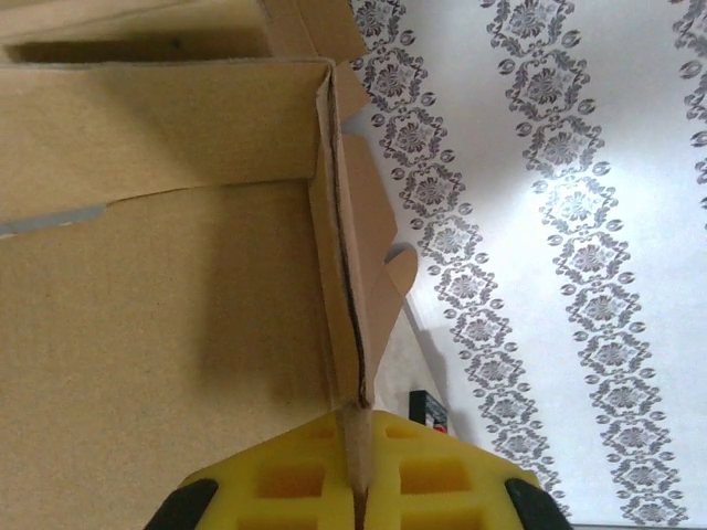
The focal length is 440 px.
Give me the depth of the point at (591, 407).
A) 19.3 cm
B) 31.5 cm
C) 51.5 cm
C)
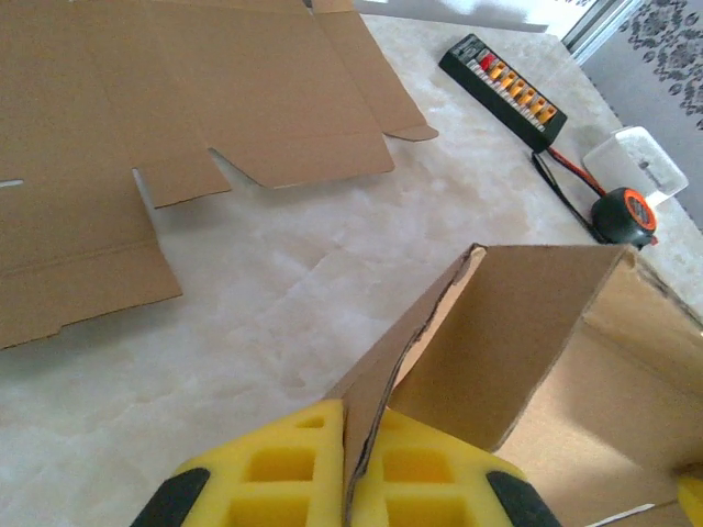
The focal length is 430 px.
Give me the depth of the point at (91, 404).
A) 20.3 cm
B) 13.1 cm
A)
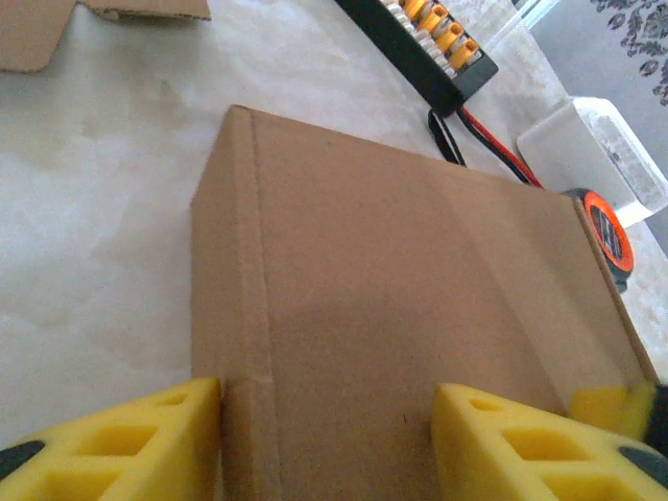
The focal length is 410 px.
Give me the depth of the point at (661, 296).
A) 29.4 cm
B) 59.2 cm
A)
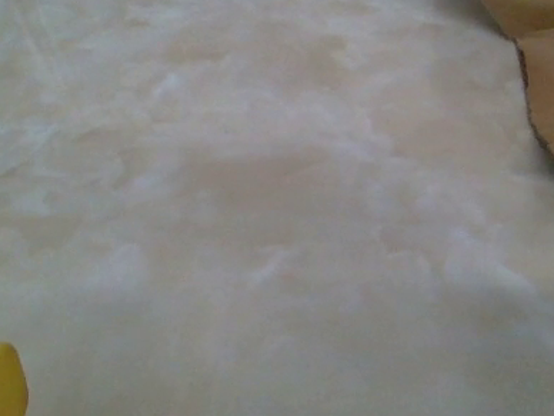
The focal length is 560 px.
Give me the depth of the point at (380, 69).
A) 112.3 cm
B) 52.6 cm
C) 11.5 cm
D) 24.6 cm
D)
